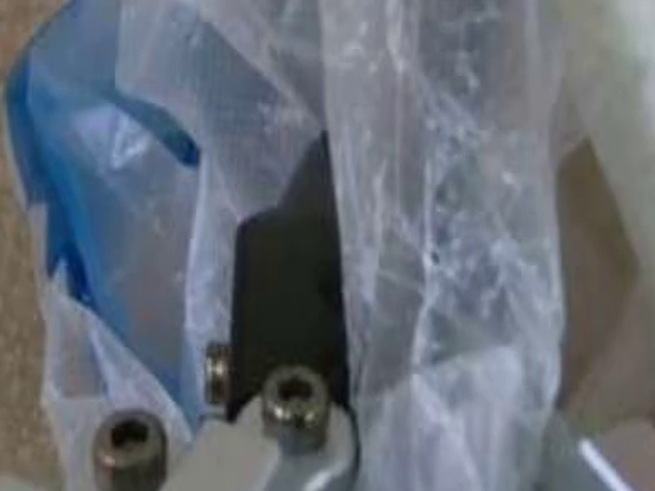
- Where along the depth axis is pixel (259, 143), counting from the camera, in inches? A rough figure will do. Format: JSON
- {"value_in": 6}
- What is the direct line distance between pixel (88, 99) and pixel (276, 73), in inches? A rough figure will do. Format: JSON
- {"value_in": 2}
- In this photo, does pixel (427, 410) lie less than 1.7 in from the point the shot was taken from? Format: JSON
- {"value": false}
- Would you say pixel (364, 422) or pixel (312, 198) is farther from the camera? Format: JSON
- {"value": "pixel (312, 198)"}
- At what distance from the camera does pixel (276, 73) appear, in inches? A rough figure will do. Format: JSON
- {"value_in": 6}
- what depth is pixel (24, 434) at
Answer in inches. A rough figure will do. Format: JSON
- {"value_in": 15}
- Please report the distance between the lens and pixel (88, 99). Answer in inches. A rough figure will do. Format: JSON
- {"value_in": 6}
- Please determine how far apart pixel (312, 198) and pixel (24, 434) are. Answer in inches. A rough figure will do. Format: JSON
- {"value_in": 11}
